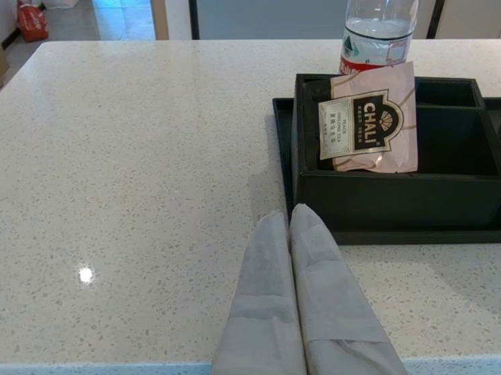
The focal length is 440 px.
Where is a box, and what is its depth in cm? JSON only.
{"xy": [450, 195], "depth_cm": 34.5}
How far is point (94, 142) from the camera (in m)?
0.489
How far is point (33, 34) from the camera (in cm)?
298.7
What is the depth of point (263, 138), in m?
0.499
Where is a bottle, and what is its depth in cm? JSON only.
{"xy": [380, 19], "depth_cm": 38.5}
